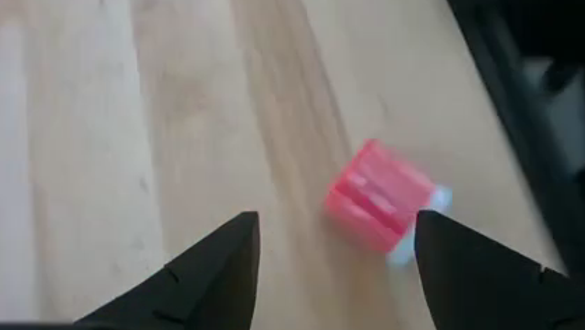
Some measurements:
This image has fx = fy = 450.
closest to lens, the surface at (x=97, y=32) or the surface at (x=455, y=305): The surface at (x=455, y=305).
